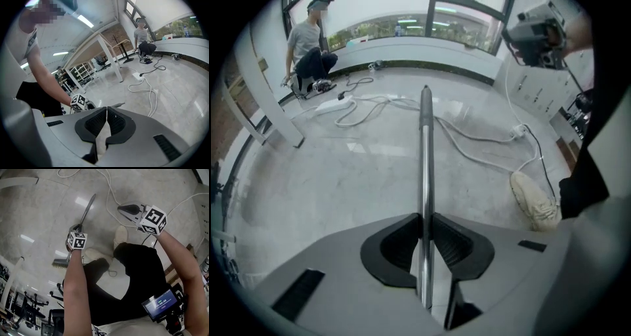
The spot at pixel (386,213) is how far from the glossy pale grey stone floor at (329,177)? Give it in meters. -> 0.193
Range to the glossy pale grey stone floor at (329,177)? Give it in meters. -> 0.212
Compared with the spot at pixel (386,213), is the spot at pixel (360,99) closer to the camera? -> No.
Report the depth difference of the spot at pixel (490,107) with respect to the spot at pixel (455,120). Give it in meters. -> 0.134
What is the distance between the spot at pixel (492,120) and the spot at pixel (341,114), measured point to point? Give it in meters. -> 0.728
